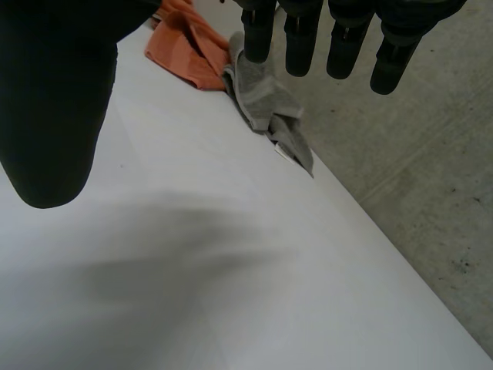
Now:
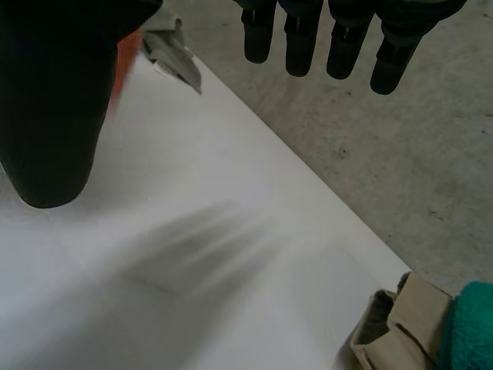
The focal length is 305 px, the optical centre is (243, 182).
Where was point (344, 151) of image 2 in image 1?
[467, 264]
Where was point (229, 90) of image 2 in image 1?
[332, 175]
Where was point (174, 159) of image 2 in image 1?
[311, 259]
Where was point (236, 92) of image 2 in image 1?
[339, 178]
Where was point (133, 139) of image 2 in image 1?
[274, 232]
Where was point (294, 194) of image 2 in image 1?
[418, 312]
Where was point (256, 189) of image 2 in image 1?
[385, 303]
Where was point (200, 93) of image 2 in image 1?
[312, 177]
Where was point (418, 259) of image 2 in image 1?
out of view
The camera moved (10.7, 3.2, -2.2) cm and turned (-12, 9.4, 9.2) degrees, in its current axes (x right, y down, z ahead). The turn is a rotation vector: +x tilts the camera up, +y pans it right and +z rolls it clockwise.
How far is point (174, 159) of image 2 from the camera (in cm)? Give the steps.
Same point in image 1: (311, 259)
Lens distortion: small
Without the rotation = (311, 259) rotated by (12, -9.4, -9.2) degrees = (265, 185)
Disparity in x = 265 - 174 = 91 px
Pixels from centre = 265 - 243 = 22 px
Depth = (focal length × move right - pixels from centre × move ahead) / disparity = (305 × 10.7 - 22 × (-2.2)) / 91 = (3263.5 - (-48.4)) / 91 = 3311.9 / 91 = 36.4 cm
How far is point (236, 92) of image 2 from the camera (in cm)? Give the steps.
Same point in image 1: (339, 178)
Lens distortion: small
Without the rotation = (339, 178) rotated by (12, -9.4, -9.2) degrees = (281, 103)
Disparity in x = 281 - 236 = 45 px
Pixels from centre = 281 - 243 = 38 px
Depth = (focal length × move right - pixels from centre × move ahead) / disparity = (305 × 10.7 - 38 × (-2.2)) / 45 = (3263.5 - (-83.6)) / 45 = 3347.1 / 45 = 74.4 cm
